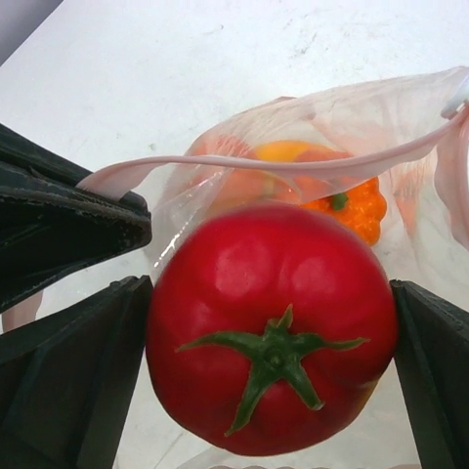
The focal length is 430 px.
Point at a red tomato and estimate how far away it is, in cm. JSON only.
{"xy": [271, 326], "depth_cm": 10.6}
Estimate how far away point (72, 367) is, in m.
0.093
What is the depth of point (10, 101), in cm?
46.7
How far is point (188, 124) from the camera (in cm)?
42.8
